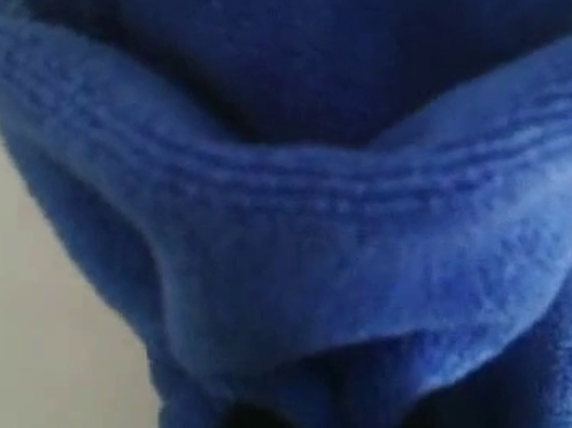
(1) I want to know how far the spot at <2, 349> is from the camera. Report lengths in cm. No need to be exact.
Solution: 13 centimetres, roughly.
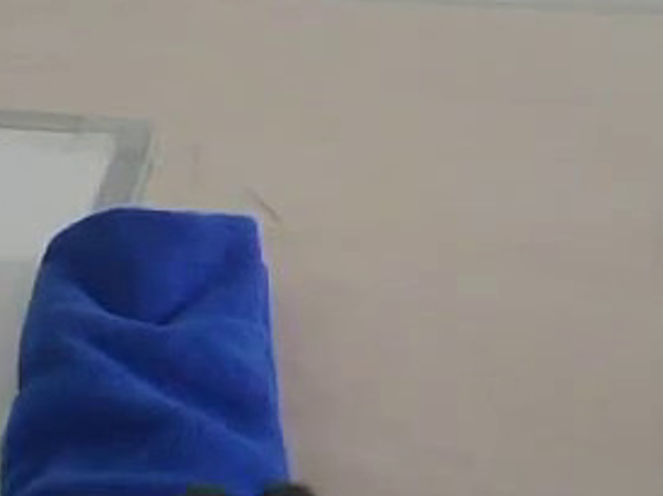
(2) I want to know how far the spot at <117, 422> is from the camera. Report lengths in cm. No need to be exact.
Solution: 33 centimetres, roughly.
